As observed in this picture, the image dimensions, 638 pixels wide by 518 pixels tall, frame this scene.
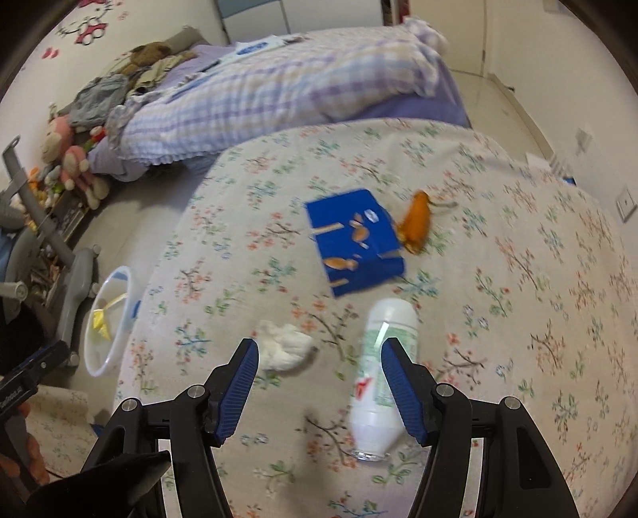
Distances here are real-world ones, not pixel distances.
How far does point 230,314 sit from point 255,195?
6.19 inches

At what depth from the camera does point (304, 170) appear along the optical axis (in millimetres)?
298

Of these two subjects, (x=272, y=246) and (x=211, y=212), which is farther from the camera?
(x=211, y=212)

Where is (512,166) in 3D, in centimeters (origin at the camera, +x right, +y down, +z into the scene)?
(27.2, -16.2, 24.2)

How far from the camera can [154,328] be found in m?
0.230

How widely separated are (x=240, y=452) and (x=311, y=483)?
0.207 ft

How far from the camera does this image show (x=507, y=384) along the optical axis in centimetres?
14.8

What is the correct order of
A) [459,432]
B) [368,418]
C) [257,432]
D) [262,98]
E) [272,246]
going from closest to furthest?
1. [459,432]
2. [368,418]
3. [257,432]
4. [272,246]
5. [262,98]

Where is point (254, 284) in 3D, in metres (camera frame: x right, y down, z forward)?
(-0.064, 0.004, 0.231)

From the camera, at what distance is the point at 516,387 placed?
0.474 ft

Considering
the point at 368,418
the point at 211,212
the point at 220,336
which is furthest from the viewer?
the point at 211,212

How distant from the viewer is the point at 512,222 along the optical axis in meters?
0.217

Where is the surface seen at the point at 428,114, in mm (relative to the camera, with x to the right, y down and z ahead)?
(181, -280, 315)

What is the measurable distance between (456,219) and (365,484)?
26.1 cm

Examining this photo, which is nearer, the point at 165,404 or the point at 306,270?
the point at 165,404

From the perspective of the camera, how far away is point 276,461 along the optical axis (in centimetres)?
15.2

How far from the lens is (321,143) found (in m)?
0.314

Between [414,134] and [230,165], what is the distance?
0.290m

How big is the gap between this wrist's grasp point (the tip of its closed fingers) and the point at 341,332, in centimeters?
6.8

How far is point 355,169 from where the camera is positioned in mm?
283

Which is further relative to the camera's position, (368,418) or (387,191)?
(387,191)

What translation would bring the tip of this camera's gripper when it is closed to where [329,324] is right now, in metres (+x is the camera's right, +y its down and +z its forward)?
(0.006, 0.000, 0.071)

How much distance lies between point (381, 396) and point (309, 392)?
0.202 ft

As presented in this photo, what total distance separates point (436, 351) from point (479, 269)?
0.304 feet

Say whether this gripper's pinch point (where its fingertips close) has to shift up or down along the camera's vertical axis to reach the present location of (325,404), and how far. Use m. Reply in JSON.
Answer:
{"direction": "down", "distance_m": 0.058}

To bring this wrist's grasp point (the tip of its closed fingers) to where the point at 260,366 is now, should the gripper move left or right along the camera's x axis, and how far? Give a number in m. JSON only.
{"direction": "left", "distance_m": 0.048}

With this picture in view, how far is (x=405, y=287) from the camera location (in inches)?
8.06
